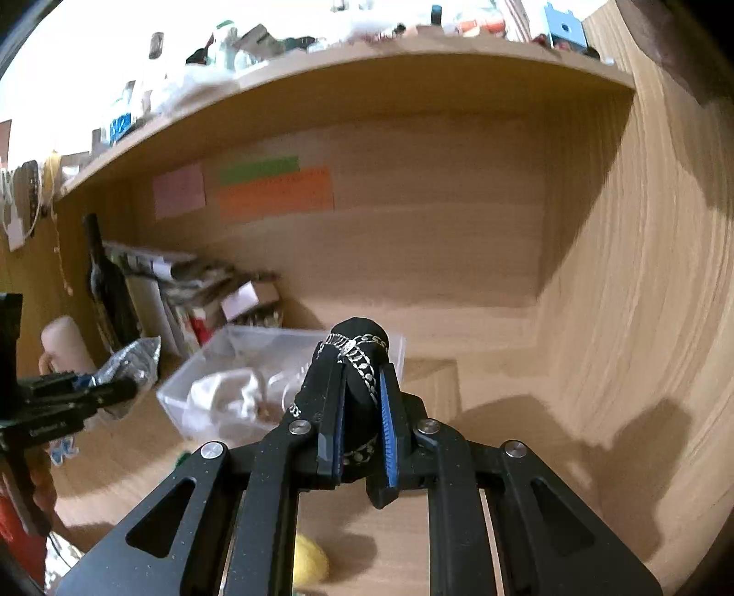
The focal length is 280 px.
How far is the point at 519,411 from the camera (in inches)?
11.20

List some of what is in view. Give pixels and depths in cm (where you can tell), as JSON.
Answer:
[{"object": "yellow ball", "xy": [310, 564]}, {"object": "bin", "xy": [184, 404], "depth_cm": 23.6}, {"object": "white cloth", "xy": [225, 394], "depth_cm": 28.1}, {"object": "cream mug", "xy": [62, 344]}]

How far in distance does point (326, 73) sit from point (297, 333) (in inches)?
11.56

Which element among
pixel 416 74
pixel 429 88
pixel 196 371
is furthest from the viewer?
pixel 196 371

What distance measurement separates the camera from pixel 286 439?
70mm

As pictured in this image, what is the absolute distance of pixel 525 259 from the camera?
1.224 feet

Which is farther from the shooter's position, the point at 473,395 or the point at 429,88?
the point at 473,395

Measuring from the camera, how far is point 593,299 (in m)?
0.226

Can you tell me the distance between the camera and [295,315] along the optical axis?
1.601ft

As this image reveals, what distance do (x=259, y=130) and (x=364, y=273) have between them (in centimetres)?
26.3

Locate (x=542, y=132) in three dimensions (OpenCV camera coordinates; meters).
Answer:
(0.256, -0.244, 0.283)

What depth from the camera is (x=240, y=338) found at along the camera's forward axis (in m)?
0.382

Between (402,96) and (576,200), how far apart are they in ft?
0.745

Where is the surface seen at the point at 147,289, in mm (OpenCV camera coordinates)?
(-345, -24, 364)

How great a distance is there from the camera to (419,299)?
1.433 feet

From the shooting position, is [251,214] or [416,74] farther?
[251,214]

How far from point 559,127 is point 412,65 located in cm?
23.4

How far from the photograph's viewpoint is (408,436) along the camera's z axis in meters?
0.071
